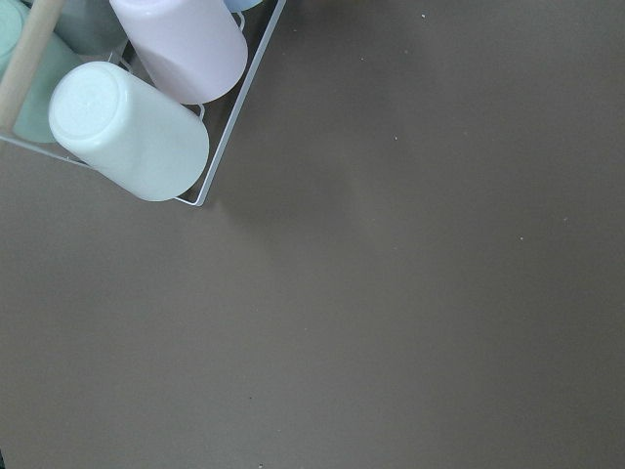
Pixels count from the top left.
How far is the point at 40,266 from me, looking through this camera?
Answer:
433 mm
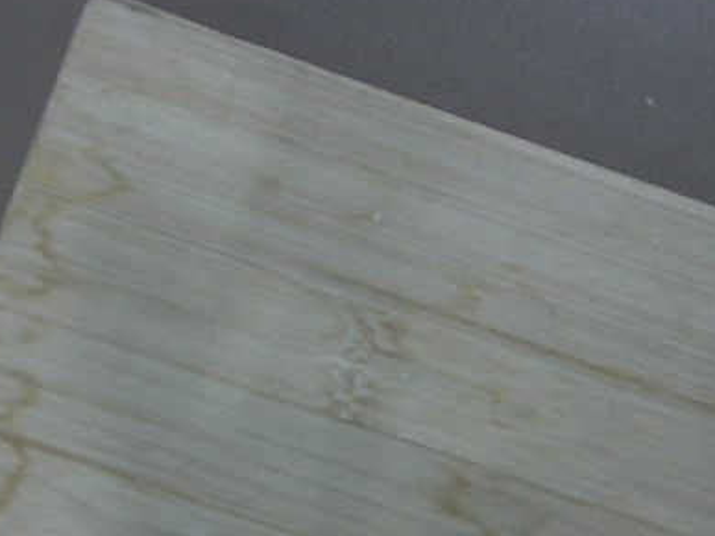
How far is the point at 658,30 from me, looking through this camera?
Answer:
184 mm
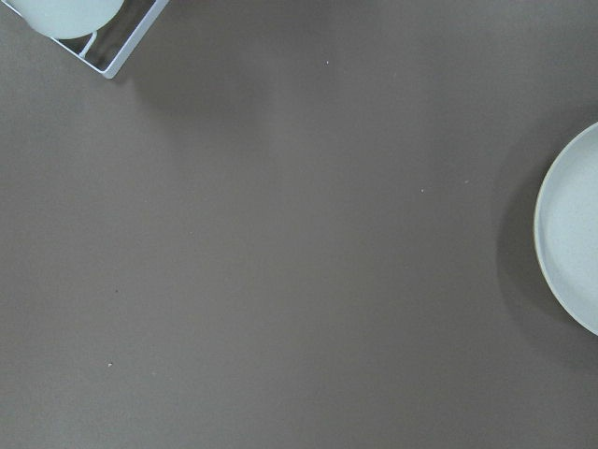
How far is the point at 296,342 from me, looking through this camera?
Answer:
377 mm
